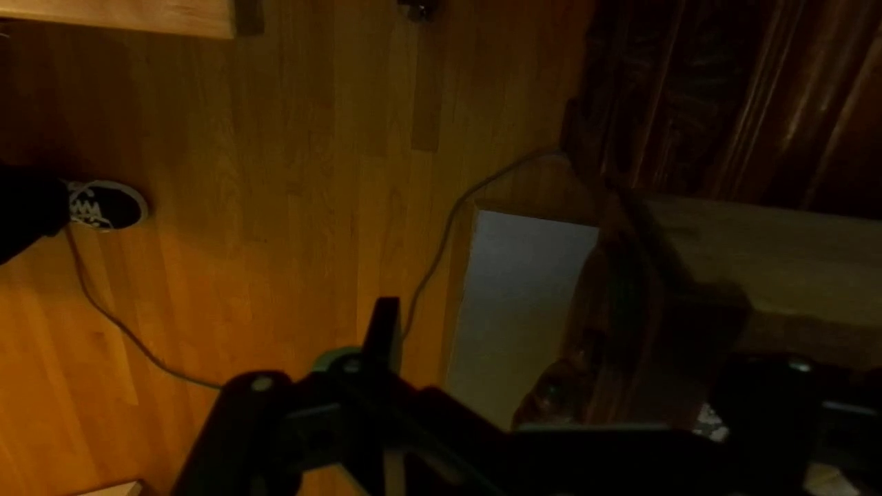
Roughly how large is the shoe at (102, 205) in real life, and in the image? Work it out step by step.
Physical size ≈ 17.6 cm
Edges: (69, 207), (146, 203)
Apparent size = √((146 − 69)² + (207 − 203)²) = 77 px
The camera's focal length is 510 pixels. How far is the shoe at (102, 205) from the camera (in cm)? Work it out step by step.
Distance = focal length × physical size / apparent size = 510 × 17.6 / 77 = 116.6 cm
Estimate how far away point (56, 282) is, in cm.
138.0
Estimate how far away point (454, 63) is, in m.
0.981
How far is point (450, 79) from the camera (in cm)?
99.7
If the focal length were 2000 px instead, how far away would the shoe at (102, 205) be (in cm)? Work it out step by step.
Distance = focal length × physical size / apparent size = 2000 × 17.6 / 77 = 457.1 cm
